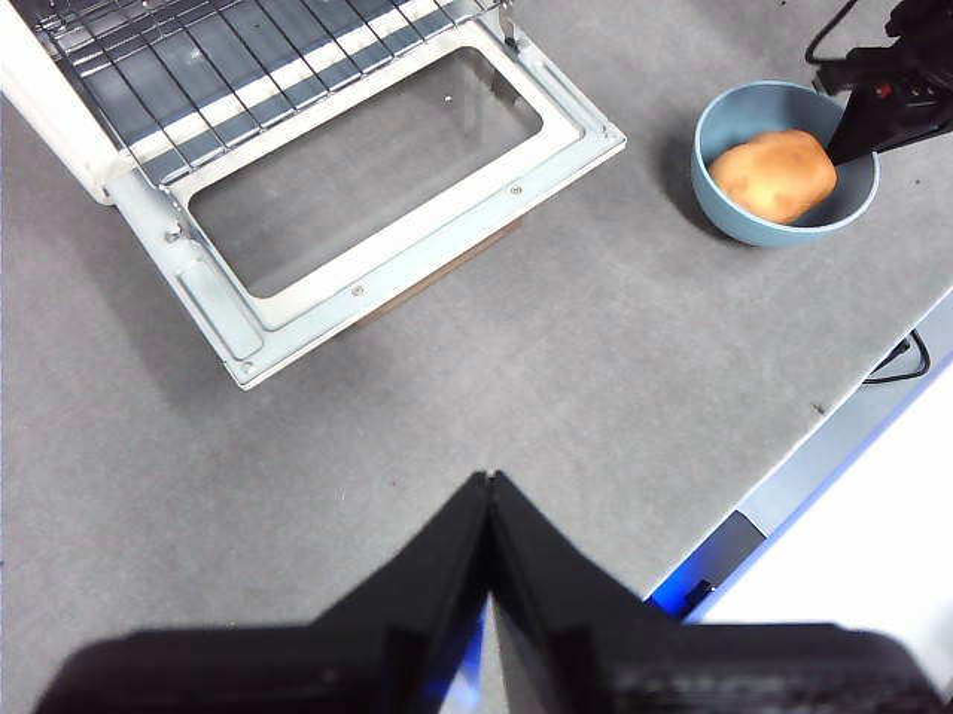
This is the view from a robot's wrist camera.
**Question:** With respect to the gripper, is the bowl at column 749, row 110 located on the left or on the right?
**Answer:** right

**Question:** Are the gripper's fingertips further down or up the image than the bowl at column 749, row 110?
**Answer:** down

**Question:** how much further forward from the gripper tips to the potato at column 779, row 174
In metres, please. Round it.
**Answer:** 0.35

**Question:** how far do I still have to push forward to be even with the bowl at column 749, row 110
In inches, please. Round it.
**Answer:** 16

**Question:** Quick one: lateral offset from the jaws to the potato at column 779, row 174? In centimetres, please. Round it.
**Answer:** 19 to the right

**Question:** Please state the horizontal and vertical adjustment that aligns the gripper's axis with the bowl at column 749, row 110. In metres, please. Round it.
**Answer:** 0.18 to the right; 0.07 up

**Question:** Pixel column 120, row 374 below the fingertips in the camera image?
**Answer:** no

